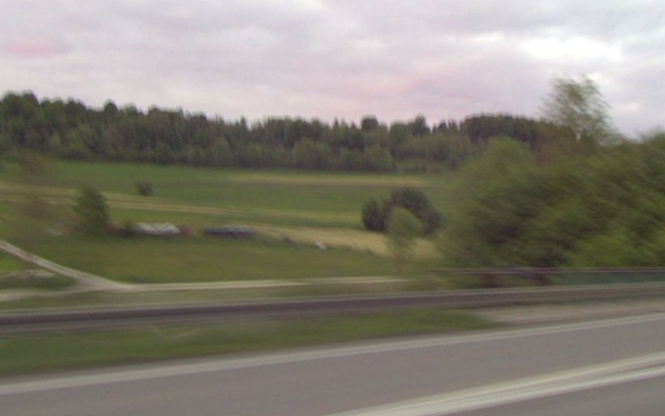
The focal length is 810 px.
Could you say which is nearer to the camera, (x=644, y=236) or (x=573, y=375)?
(x=573, y=375)

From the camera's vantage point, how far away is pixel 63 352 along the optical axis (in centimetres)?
1088

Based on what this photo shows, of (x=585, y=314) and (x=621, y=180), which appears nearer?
(x=585, y=314)

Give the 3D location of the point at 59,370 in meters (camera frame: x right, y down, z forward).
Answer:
(-3.59, 2.05, 10.40)

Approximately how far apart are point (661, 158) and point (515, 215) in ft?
30.7

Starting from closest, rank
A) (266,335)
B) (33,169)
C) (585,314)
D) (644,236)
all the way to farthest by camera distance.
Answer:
(266,335) → (585,314) → (644,236) → (33,169)

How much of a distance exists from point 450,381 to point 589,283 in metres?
13.4

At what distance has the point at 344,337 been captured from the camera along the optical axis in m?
14.3

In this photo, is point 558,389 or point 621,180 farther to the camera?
point 621,180

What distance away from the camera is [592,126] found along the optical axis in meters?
61.2

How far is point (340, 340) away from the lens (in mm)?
14180

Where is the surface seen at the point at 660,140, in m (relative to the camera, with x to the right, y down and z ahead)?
(20.30, -3.93, 50.97)

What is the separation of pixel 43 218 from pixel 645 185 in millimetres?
52560

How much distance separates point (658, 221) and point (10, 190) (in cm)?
5761

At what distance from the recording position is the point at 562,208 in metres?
48.7

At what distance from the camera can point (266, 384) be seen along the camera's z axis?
9.22 m

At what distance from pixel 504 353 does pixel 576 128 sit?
51835 millimetres

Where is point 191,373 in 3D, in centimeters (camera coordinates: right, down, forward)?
(-180, 203, 1014)

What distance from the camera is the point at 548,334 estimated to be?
16.0 m

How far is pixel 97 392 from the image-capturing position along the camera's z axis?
862 cm

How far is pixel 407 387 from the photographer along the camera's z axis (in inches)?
361

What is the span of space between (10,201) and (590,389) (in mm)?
71341

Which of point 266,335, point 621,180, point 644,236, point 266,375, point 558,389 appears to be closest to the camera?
point 558,389
